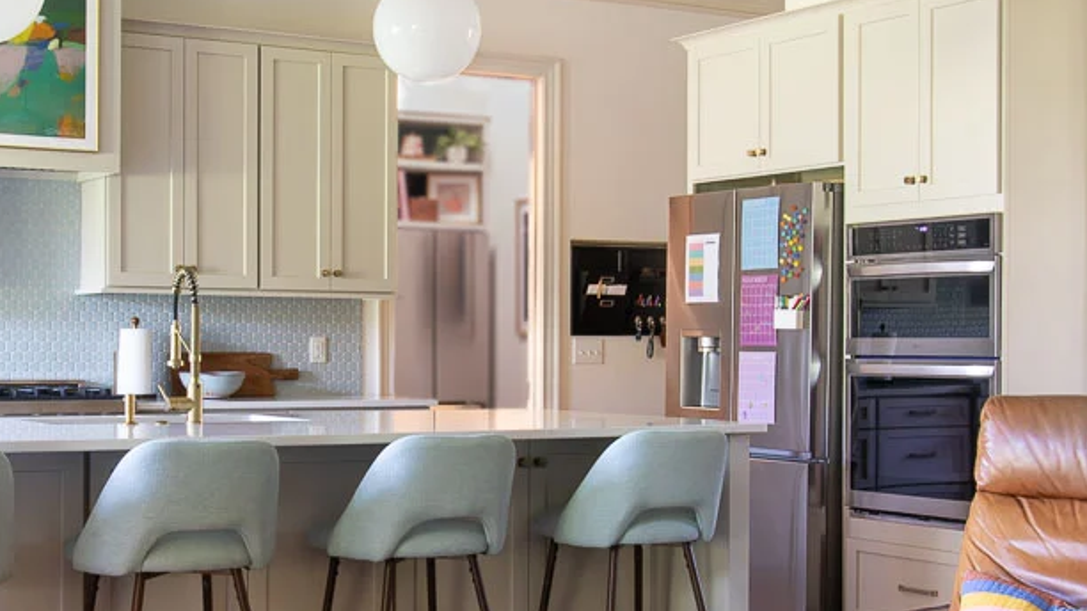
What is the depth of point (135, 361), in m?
4.293
